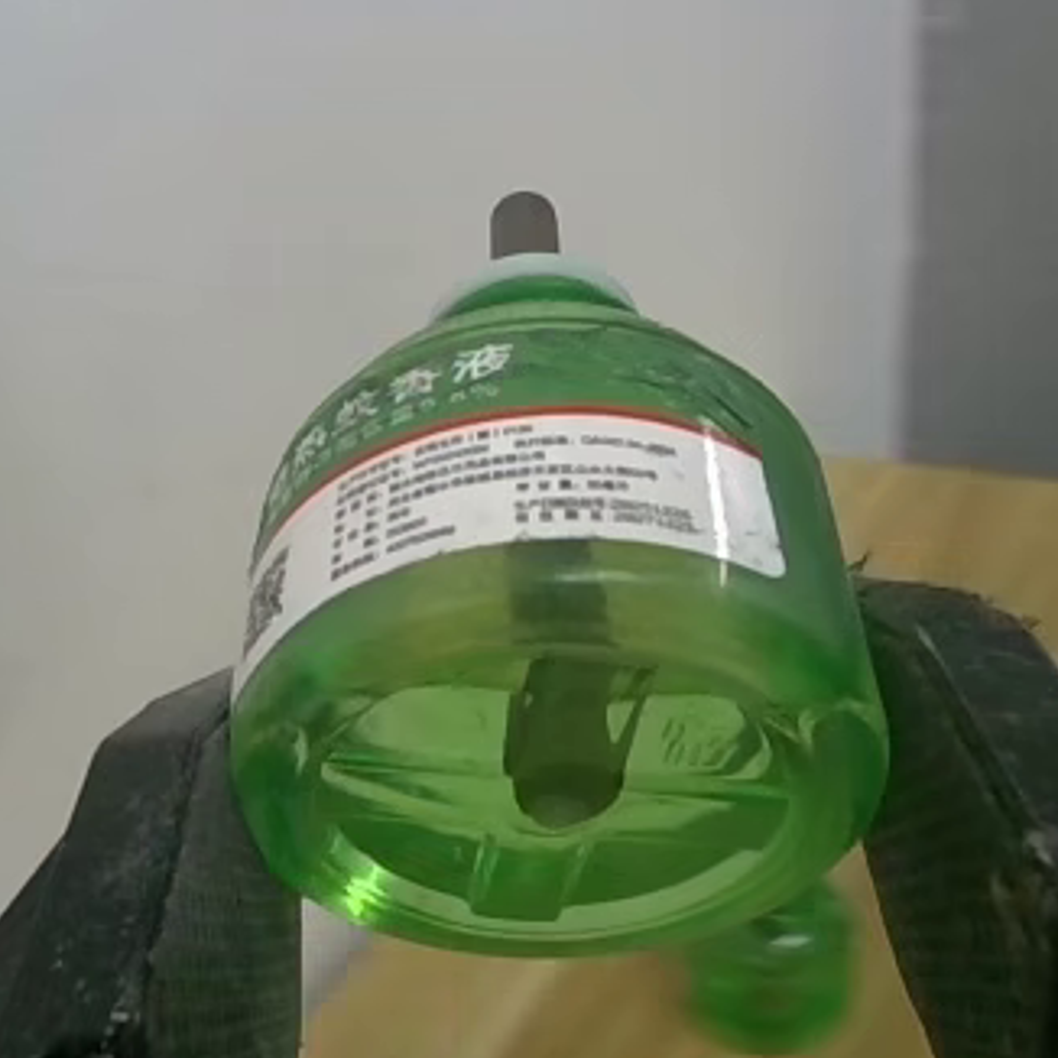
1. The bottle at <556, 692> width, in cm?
4.9
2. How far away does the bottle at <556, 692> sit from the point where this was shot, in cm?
7.9
